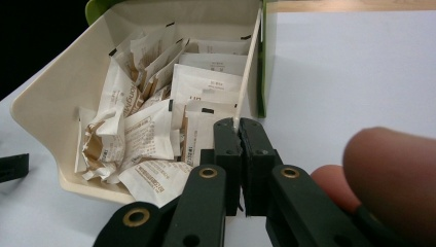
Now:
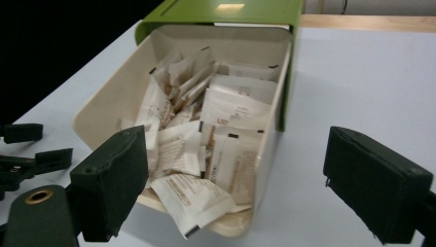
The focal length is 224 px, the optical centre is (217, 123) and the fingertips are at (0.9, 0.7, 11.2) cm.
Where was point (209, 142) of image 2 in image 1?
[182, 124]
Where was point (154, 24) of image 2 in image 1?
[108, 2]
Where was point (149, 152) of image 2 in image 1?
[113, 138]
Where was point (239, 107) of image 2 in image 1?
[212, 82]
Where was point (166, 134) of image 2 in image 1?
[132, 119]
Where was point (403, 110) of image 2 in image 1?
[386, 87]
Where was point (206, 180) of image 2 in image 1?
[181, 163]
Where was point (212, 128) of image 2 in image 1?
[184, 107]
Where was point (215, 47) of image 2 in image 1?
[181, 23]
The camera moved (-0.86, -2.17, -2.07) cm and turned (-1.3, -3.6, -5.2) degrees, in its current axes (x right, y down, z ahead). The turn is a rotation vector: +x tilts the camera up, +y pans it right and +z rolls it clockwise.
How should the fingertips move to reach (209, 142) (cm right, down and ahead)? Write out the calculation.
Same point in image 1: (182, 124)
Lens distortion: small
Without the rotation = (182, 124) rotated by (1.3, 3.6, 5.2) degrees = (197, 116)
Parallax in y = 116 - 142 = -26 px
Pixels from centre = 116 - 123 = -7 px
Depth = (focal length * move down - pixels from centre * move ahead) / parallax = (224 * (-2.17) - (-7) * (-2.07)) / (-26) = (-486.08 - 14.49) / (-26) = -500.57 / (-26) = 19.3 cm
Right of the camera = (x - centre x) * depth / focal length = (209 - 217) * 19.3 / 224 = -0.7 cm
Down from the camera = (y - centre y) * depth / focal length = (142 - 123) * 19.3 / 224 = 1.6 cm
From the fingertips = (right, down, depth) - fingertips = (-0.7, 1.6, 19.3) - (0.9, 0.7, 11.2) = (-1.6, 0.9, 8.1) cm
If I closed now, would that point be between the fingertips? no
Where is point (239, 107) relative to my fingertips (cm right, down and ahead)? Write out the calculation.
Same point in image 1: (212, 82)
Lens distortion: small
Without the rotation = (212, 82) rotated by (1.3, 3.6, 5.2) degrees = (230, 77)
Parallax in y = 77 - 107 = -30 px
Pixels from centre = 77 - 123 = -46 px
Depth = (focal length * move down - pixels from centre * move ahead) / parallax = (224 * (-2.17) - (-46) * (-2.07)) / (-30) = (-486.08 - 95.22) / (-30) = -581.3 / (-30) = 19.4 cm
Right of the camera = (x - centre x) * depth / focal length = (239 - 217) * 19.4 / 224 = 1.9 cm
Down from the camera = (y - centre y) * depth / focal length = (107 - 123) * 19.4 / 224 = -1.4 cm
From the fingertips = (right, down, depth) - fingertips = (1.9, -1.4, 19.4) - (0.9, 0.7, 11.2) = (1.0, -2.1, 8.2) cm
If I closed now, would that point be between the fingertips? no
